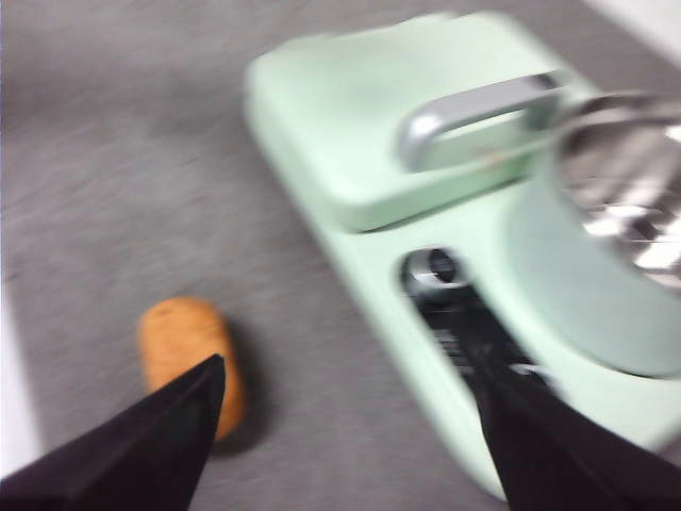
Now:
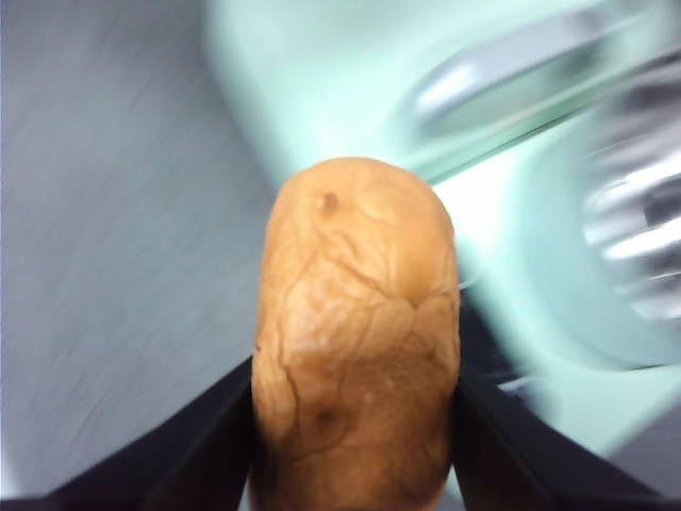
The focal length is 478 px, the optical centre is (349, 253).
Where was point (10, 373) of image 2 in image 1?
[50, 361]
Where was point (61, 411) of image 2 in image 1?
[88, 398]
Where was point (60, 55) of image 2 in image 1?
[138, 128]
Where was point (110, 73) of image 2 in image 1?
[175, 142]
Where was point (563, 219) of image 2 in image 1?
[542, 221]
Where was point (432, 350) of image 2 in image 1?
moved
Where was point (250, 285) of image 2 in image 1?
[272, 303]
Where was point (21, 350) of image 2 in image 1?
[64, 343]
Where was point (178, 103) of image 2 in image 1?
[226, 164]
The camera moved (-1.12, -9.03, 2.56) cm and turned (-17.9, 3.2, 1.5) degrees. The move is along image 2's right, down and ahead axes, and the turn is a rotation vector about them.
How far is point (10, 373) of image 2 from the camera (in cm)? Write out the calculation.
In image 1: (50, 361)
Lens distortion: small
Corrected for the turn = (50, 361) rotated by (17.9, -3.2, -1.5) degrees = (20, 219)
Shift in y = 219 - 373 = -154 px
Pixels from centre = 219 - 253 = -34 px
Depth = (focal length * move down - pixels from centre * move ahead) / shift = (478 * (-9.03) - (-34) * 2.56) / (-154) = (-4316.34 - (-87.04)) / (-154) = -4229.3 / (-154) = 27.5 cm
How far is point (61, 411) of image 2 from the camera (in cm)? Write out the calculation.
In image 1: (88, 398)
Lens distortion: small
Corrected for the turn = (88, 398) rotated by (17.9, -3.2, -1.5) degrees = (67, 253)
Shift in y = 253 - 411 = -158 px
Pixels from centre = 253 - 253 = 0 px
Depth = (focal length * move down - pixels from centre * move ahead) / shift = (478 * (-9.03) - 0 * 2.56) / (-158) = (-4316.34 - 0) / (-158) = -4316.34 / (-158) = 27.3 cm
